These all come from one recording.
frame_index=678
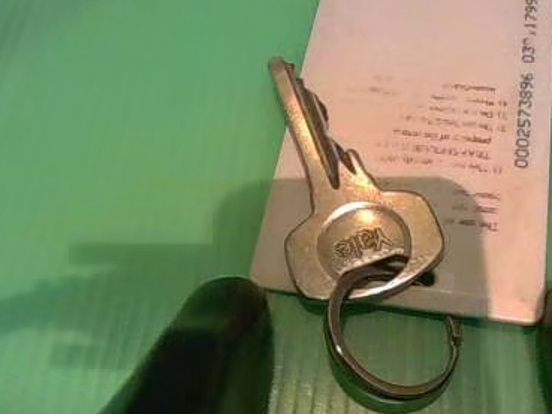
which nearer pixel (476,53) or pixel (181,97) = pixel (476,53)
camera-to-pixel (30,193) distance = 0.128 m
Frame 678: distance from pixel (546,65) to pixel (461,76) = 0.015 m
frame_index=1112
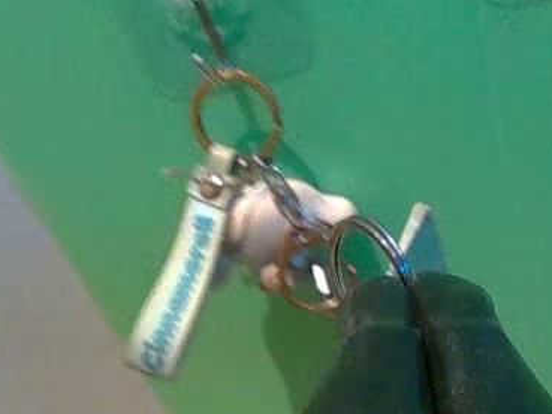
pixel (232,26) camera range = 0.168 m
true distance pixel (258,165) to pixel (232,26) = 0.039 m
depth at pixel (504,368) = 0.067 m
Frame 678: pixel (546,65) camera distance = 0.100 m
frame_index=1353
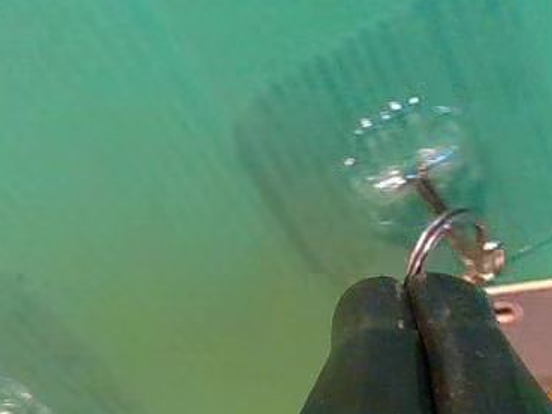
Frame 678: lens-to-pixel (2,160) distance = 0.134 m
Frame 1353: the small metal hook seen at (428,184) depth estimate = 0.112 m
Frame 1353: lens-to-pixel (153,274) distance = 0.120 m
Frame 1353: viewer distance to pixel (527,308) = 0.117 m
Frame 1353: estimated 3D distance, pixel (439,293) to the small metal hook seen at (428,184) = 0.026 m
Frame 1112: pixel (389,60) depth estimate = 0.162 m
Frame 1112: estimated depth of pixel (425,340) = 0.077 m
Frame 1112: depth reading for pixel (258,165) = 0.184 m
